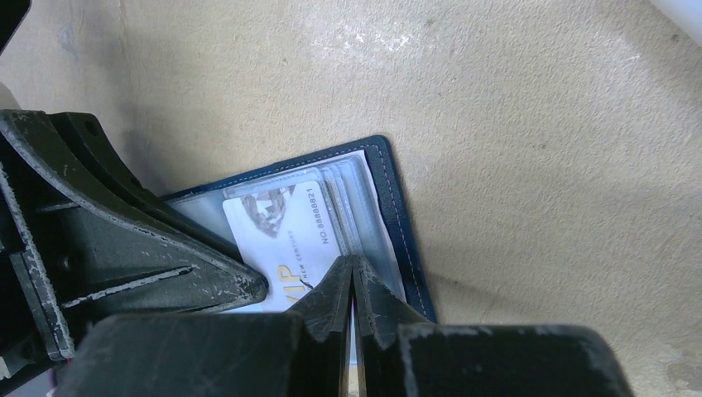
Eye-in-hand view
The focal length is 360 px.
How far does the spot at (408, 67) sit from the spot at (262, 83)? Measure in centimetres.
Best guess: 6.6 centimetres.
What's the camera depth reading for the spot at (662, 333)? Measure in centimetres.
The depth is 12.1 centimetres.
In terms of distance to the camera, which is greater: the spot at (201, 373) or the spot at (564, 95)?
the spot at (564, 95)
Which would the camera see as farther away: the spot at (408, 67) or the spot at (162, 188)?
The spot at (162, 188), by depth.
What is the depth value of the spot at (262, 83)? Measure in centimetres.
I'd say 15.6 centimetres.
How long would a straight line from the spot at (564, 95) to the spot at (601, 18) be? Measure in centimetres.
Best guess: 2.2 centimetres.
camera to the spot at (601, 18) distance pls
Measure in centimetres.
10.2 centimetres or so.
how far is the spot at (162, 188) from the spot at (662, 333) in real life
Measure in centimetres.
Close to 24.0 centimetres.
